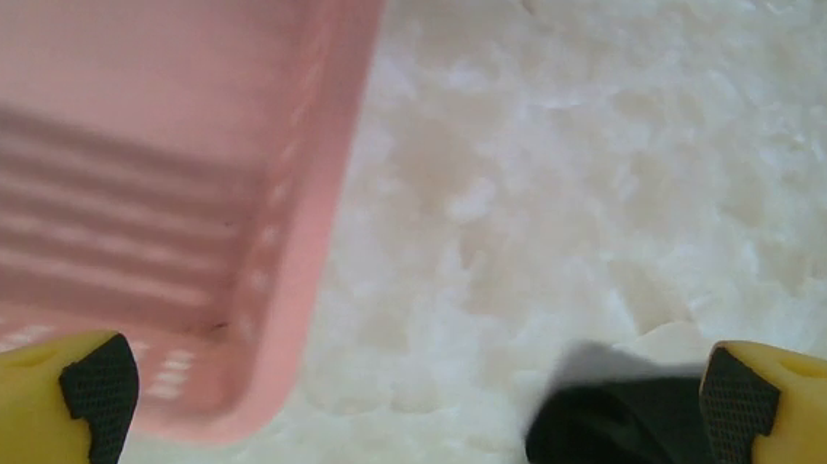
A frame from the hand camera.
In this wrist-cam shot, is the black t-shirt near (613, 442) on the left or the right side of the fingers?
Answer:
For the black t-shirt near (613, 442), it's right.
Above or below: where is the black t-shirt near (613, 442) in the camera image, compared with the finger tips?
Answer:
In the camera image, the black t-shirt near (613, 442) is below the finger tips.
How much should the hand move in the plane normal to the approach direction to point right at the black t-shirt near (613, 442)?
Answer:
You'd move 3.3 inches to the right and 5.8 inches down.
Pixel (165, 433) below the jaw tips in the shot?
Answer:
Yes.
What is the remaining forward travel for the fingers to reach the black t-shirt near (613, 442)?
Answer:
3.8 inches or so.
